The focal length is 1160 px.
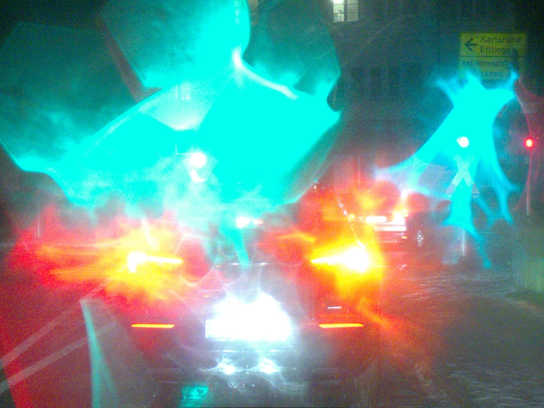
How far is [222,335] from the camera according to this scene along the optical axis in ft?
23.7

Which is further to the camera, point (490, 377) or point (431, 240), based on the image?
point (431, 240)

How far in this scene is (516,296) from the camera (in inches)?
623

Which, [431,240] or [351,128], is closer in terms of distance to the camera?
[431,240]

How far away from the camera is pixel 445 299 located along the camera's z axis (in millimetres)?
15521

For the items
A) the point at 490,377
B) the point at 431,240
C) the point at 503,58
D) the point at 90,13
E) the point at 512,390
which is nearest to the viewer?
the point at 512,390

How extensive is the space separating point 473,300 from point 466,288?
1.86 m

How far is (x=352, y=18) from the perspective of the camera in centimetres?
4800

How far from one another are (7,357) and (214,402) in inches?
172

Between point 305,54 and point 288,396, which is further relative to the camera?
point 305,54

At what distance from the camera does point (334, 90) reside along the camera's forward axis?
47863mm

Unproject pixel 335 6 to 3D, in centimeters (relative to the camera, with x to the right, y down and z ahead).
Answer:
(260, -808, 4800)

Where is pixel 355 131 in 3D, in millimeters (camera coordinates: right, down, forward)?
(3410, -2961, 47868)

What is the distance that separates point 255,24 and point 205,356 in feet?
139

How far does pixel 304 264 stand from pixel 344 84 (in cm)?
4110

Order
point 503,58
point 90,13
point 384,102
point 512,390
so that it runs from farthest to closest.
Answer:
point 90,13 > point 384,102 > point 503,58 > point 512,390

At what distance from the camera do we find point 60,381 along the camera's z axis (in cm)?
956

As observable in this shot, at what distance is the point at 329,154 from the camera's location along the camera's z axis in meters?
48.1

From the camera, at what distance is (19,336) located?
1257cm

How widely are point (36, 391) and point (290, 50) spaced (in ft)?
132

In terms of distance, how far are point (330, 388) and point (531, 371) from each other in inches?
105

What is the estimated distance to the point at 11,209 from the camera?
156ft

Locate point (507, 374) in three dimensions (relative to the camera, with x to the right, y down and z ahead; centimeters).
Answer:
(185, 133, 916)
